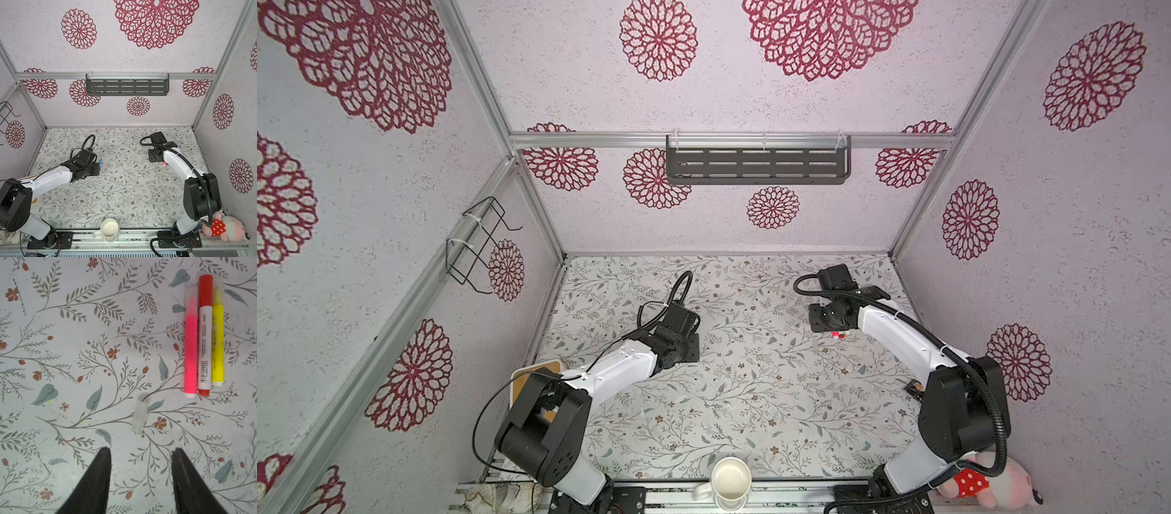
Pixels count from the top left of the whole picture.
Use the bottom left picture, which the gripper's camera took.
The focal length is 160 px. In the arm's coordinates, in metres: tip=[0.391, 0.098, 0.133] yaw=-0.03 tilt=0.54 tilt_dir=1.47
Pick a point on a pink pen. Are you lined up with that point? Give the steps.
Pink pen: at (191, 349)
Spot straight below the gripper: (135, 412)
Gap right in the image ~ 0.069 m
Gap up in the image ~ 0.075 m
Image right, in the arm's axes = (cos(yaw), sin(yaw)) = (cos(-0.03), sin(-0.03)) = (1.000, -0.030)
Image up, in the arm's axes = (-sin(yaw), cos(yaw)) = (0.030, 1.000)
Move = gap right * image right + gap up * image up = 0.069 * (1.000, -0.030) + 0.075 * (0.030, 1.000) = (0.071, 0.073) m
Target = tip + move = (0.391, 0.098) + (0.071, 0.073) = (0.462, 0.171) m
Distance to move = sqrt(0.071**2 + 0.073**2) = 0.102 m
Lined up (within 0.02 m)? 0.102 >= 0.02, so no
